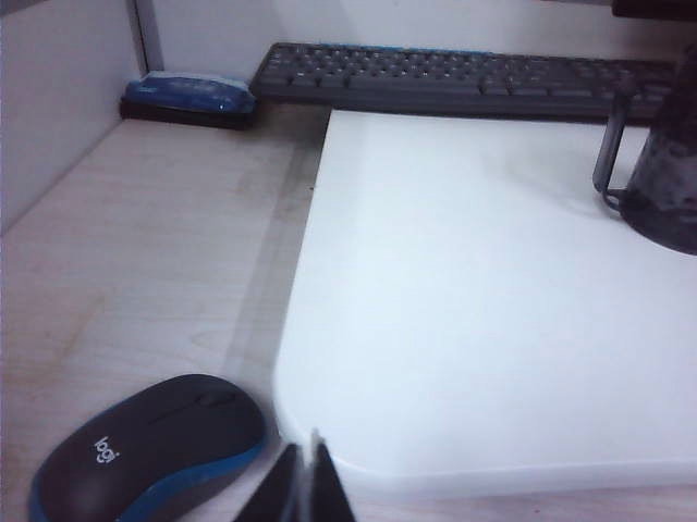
The depth at the point at (x=301, y=264) is 25.7cm.
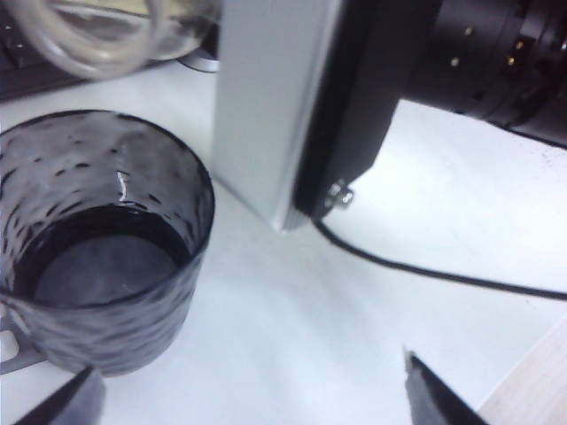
The depth at the point at (x=88, y=178) is 17.1cm.
